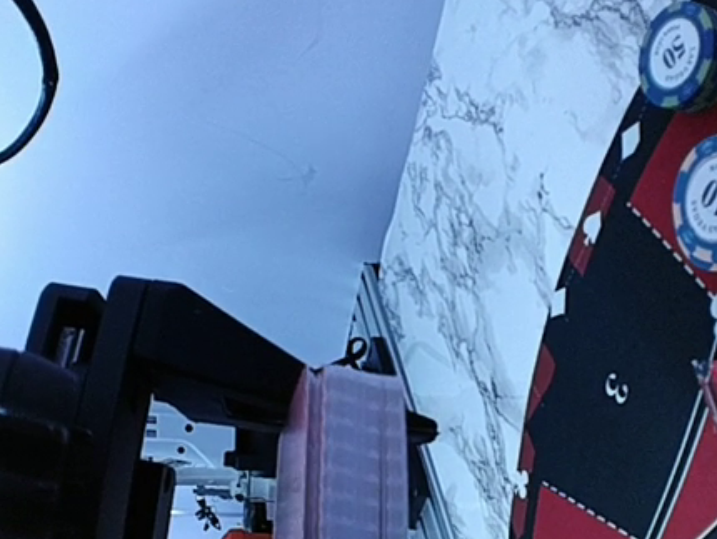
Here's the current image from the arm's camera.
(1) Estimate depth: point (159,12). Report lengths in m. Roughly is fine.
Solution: about 0.48 meters
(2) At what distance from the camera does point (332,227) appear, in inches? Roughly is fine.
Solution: about 25 inches
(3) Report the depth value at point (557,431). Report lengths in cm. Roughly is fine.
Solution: about 24 centimeters
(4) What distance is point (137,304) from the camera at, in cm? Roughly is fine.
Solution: about 12 centimeters
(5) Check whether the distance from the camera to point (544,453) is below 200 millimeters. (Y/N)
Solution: N
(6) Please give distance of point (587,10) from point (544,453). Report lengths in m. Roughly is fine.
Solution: about 0.22 meters
